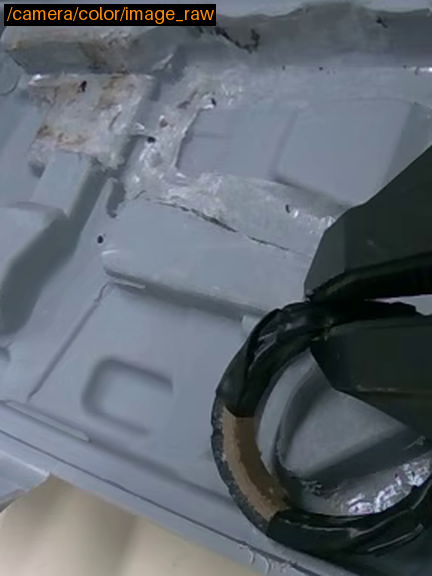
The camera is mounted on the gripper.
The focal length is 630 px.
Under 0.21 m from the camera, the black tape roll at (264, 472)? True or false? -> True
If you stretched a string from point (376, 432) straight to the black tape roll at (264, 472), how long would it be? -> Around 0.02 m.
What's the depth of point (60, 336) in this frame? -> The depth is 0.15 m.
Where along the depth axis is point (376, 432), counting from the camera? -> Maybe 0.10 m.
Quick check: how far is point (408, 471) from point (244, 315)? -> roughly 0.05 m
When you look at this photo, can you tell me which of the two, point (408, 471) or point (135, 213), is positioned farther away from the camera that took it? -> Point (135, 213) is more distant.
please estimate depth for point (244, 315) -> It's about 0.13 m away.
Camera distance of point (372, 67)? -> Roughly 0.15 m.
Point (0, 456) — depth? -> The camera is 0.13 m from point (0, 456).
